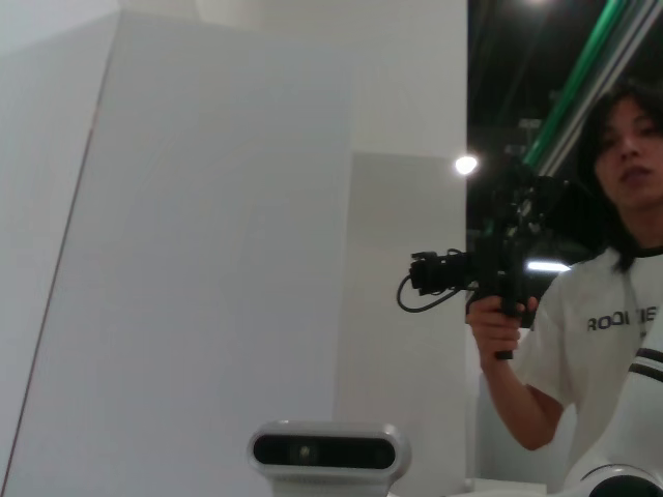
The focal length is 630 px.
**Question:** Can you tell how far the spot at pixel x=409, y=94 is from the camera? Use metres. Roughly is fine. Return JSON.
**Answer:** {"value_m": 2.20}

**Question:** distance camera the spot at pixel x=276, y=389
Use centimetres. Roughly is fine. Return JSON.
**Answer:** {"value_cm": 85}

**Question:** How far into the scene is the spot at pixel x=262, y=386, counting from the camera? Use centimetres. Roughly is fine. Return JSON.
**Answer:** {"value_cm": 85}

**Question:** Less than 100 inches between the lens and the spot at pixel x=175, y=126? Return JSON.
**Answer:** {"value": true}

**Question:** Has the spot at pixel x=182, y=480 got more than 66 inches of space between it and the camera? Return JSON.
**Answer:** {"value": false}

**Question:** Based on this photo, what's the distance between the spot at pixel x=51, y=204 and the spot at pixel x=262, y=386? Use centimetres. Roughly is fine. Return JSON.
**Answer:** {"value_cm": 38}

